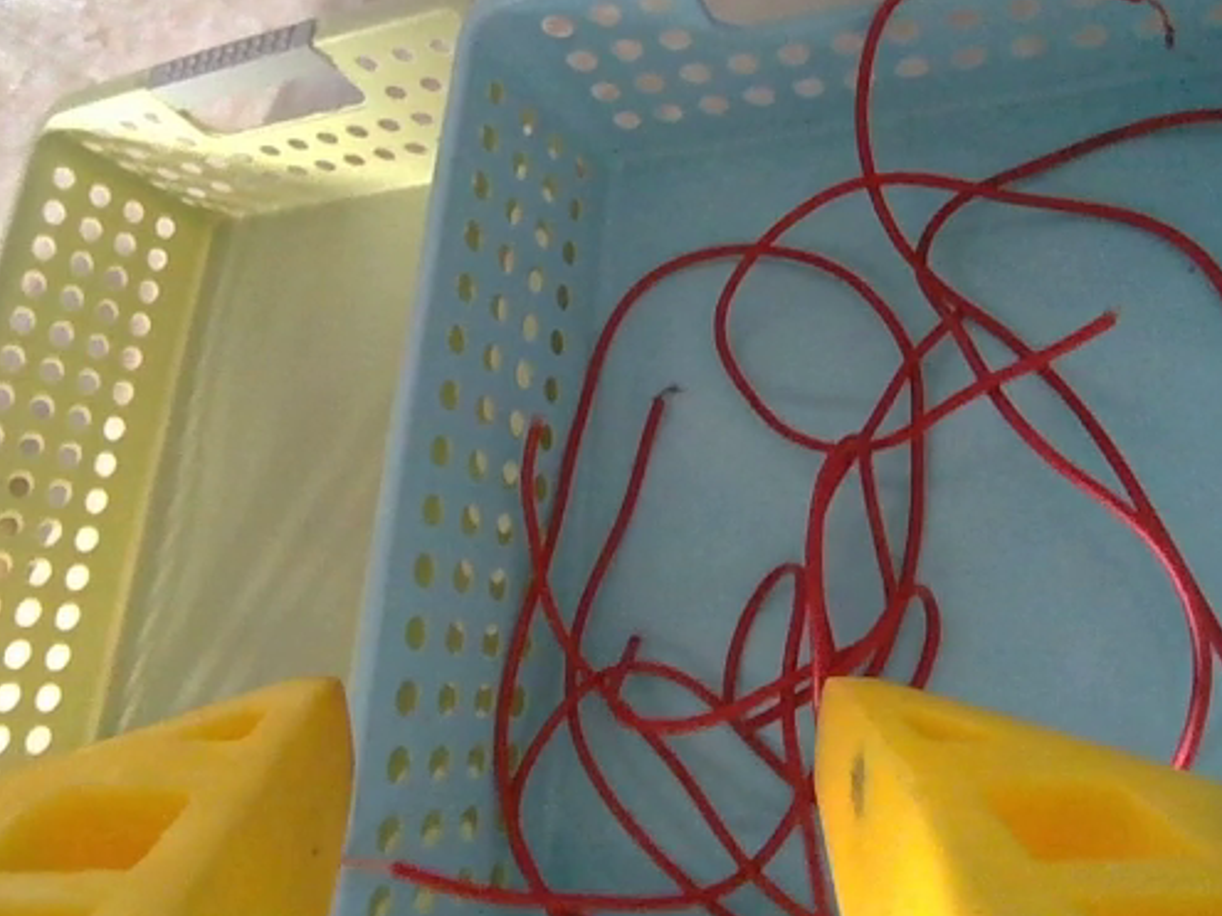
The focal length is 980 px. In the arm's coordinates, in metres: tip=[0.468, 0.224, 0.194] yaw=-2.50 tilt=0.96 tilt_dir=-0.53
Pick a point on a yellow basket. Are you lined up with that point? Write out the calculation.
Yellow basket: pixel (141, 546)
Going straight down, the gripper lands at: (930, 753)
Offset right in the image: about -0.293 m
Offset up in the image: about 0.081 m
Image right, in the arm's axes = (cos(yaw), sin(yaw)) = (cos(-2.50), sin(-2.50)) = (-0.801, -0.598)
Image up, in the arm's axes = (-sin(yaw), cos(yaw)) = (0.598, -0.801)
Move = offset right * image right + offset up * image up = -0.293 * (-0.801, -0.598) + 0.081 * (0.598, -0.801) = (0.283, 0.110) m
Goal = tip + move = (0.468, 0.224) + (0.283, 0.110) = (0.751, 0.334) m
Distance to move = sqrt(0.283^2 + 0.110^2) = 0.304 m
Lined up (within 0.02 m)? 0.304 >= 0.02, so no
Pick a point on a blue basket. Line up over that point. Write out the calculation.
Blue basket: pixel (630, 129)
Going straight down, the gripper lands at: (930, 753)
Offset right in the image: about -0.061 m
Offset up in the image: about 0.185 m
Image right, in the arm's axes = (cos(yaw), sin(yaw)) = (cos(-2.50), sin(-2.50)) = (-0.801, -0.598)
Image up, in the arm's axes = (-sin(yaw), cos(yaw)) = (0.598, -0.801)
Move = offset right * image right + offset up * image up = -0.061 * (-0.801, -0.598) + 0.185 * (0.598, -0.801) = (0.159, -0.112) m
Goal = tip + move = (0.468, 0.224) + (0.159, -0.112) = (0.627, 0.112) m
Distance to move = sqrt(0.159^2 + (-0.112)^2) = 0.194 m
Already lined up (within 0.02 m)? 0.194 >= 0.02, so no
